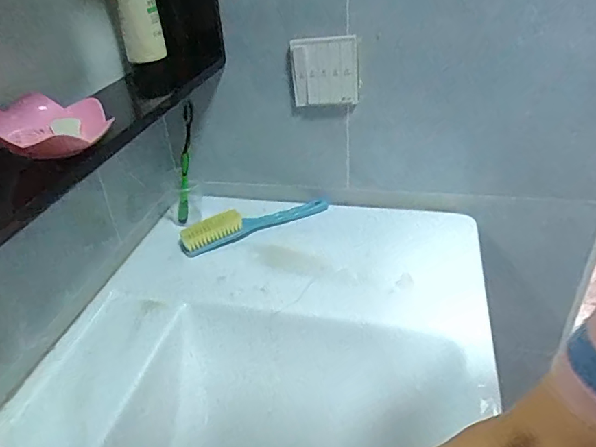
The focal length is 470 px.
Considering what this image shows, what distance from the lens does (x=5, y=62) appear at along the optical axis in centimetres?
43.8

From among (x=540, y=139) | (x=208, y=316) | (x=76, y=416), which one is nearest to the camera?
(x=76, y=416)

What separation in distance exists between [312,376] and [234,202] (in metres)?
0.32

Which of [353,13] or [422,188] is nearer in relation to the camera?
[353,13]

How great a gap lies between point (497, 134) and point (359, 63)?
0.21 m

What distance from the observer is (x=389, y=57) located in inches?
24.55

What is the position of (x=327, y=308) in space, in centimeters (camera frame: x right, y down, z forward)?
(3.5, 10.2, 57.3)

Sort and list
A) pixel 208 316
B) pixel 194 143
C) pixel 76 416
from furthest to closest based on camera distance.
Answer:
pixel 194 143
pixel 208 316
pixel 76 416

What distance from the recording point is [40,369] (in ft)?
1.63

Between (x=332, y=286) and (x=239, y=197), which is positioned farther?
(x=239, y=197)

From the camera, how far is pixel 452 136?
0.67 meters

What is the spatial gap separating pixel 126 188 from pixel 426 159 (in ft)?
1.42

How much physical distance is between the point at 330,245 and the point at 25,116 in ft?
1.37

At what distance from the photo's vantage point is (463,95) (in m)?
0.64

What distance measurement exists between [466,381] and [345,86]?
1.278ft

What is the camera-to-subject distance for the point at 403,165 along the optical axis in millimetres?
693

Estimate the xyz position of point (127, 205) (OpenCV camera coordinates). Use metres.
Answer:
(-0.256, -0.027, 0.694)

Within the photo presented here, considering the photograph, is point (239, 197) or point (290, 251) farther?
point (239, 197)

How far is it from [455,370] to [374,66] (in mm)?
383

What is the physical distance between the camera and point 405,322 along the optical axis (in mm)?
552

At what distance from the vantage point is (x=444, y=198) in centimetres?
70.8

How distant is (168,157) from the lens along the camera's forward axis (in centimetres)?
71.6

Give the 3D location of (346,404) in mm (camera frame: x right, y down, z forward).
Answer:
(55, 208, 552)
